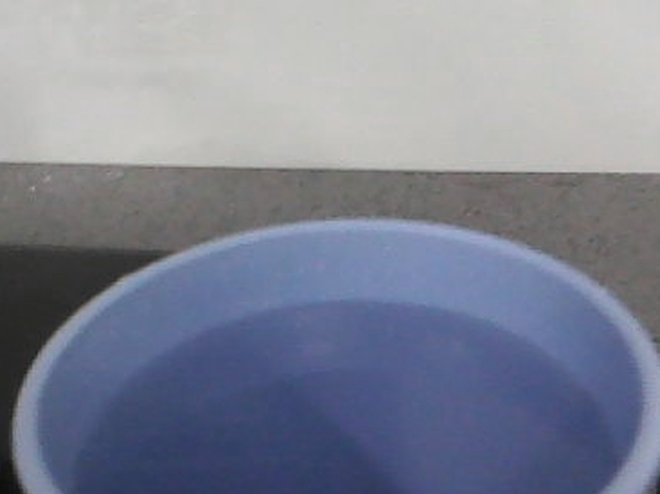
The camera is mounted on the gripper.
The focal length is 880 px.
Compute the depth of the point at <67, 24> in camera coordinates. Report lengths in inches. 17.0
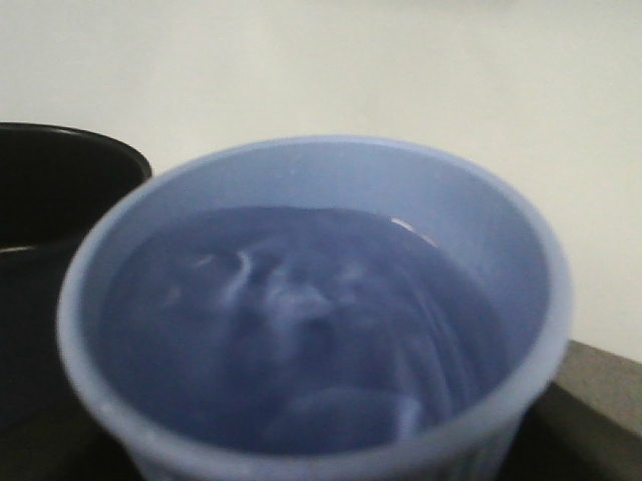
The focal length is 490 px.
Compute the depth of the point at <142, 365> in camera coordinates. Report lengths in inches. 4.3
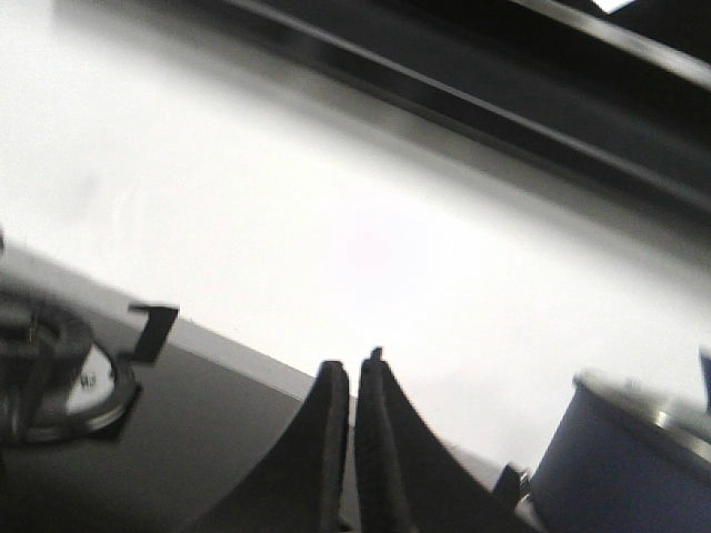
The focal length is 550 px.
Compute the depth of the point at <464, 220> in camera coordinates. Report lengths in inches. 23.5
